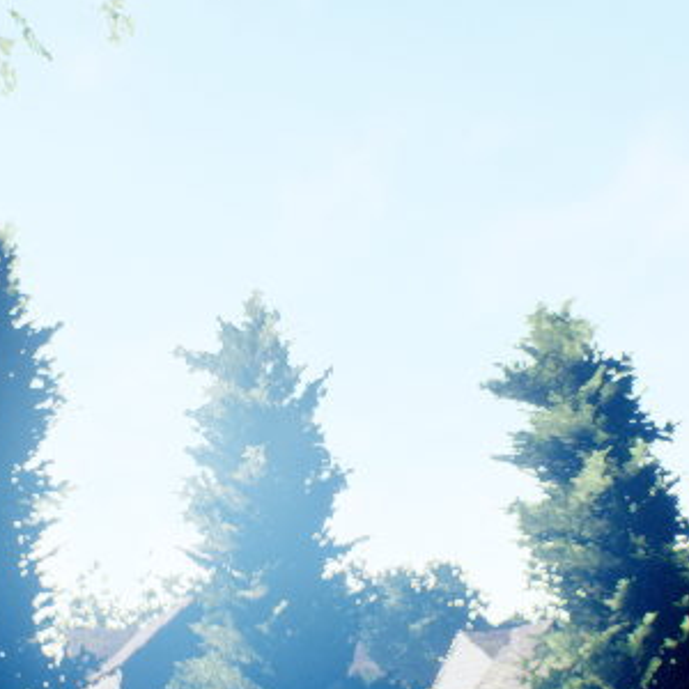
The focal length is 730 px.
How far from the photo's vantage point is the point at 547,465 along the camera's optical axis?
20793 mm

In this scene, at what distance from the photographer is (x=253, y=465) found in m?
14.7

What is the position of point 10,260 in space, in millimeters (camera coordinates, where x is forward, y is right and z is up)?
(13549, -6414, 1573)

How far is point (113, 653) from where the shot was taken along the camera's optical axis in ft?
145

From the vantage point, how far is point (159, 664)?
111ft

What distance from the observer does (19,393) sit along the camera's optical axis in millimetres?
11694

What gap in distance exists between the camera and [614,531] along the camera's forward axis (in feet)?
60.2

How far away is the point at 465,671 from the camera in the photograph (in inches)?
2522

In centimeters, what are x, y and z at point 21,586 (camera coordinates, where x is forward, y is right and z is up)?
(998, -480, -362)

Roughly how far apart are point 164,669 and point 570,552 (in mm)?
23746

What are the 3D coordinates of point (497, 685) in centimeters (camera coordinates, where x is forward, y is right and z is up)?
(4247, 874, -2002)

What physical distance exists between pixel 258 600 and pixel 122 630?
38.7 m

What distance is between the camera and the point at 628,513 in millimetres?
19975

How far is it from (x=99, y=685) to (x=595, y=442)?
101ft

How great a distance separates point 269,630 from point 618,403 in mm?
12067

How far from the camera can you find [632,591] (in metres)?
18.0

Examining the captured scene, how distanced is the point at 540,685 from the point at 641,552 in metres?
4.65
